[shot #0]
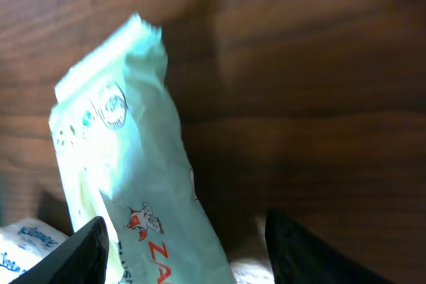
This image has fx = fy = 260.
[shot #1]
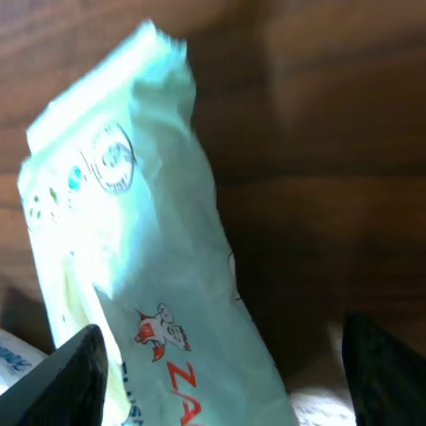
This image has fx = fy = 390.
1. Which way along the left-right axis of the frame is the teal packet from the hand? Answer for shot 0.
left
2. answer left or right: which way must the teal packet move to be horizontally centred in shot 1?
right
